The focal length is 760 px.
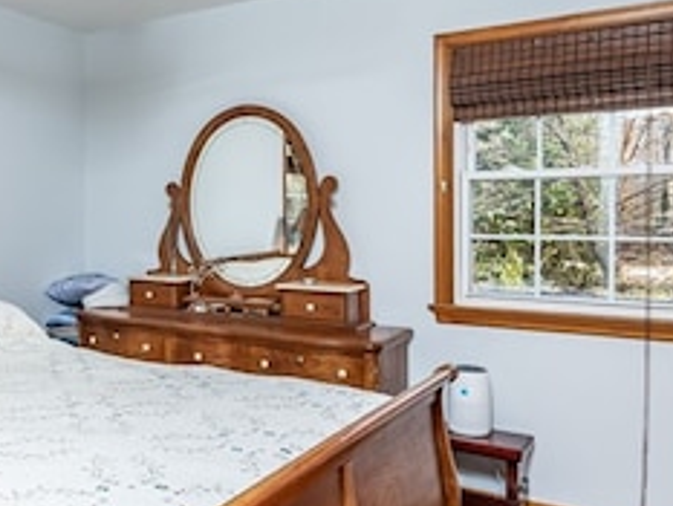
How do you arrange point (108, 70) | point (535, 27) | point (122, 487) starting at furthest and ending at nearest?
point (108, 70)
point (535, 27)
point (122, 487)

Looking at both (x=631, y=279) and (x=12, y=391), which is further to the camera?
(x=631, y=279)

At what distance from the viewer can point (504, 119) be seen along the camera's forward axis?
148 inches

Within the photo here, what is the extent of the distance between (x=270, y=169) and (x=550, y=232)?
52.0 inches

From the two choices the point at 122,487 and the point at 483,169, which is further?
the point at 483,169

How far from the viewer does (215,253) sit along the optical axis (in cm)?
416

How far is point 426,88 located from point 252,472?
2.40 meters

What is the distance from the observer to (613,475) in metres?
3.63

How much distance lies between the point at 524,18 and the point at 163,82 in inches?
75.2

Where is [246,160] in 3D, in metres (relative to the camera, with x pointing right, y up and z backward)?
(-0.50, 0.50, -4.09)

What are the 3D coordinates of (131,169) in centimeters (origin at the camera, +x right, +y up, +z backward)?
(-124, 51, -443)

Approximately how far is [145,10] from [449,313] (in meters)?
2.28

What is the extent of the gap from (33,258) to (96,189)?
662 millimetres

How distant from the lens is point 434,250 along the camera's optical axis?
3.81 metres

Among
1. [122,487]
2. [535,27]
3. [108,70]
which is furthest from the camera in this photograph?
[108,70]

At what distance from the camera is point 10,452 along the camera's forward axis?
5.89 feet

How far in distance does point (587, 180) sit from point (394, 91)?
91 cm

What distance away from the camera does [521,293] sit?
3.82 m

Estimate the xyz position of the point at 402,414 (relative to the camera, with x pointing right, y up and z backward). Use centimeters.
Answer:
(15, -45, -230)

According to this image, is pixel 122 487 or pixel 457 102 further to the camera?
pixel 457 102

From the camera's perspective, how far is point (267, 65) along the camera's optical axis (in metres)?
4.09

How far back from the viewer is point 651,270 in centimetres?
363

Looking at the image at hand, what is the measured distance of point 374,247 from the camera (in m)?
3.92
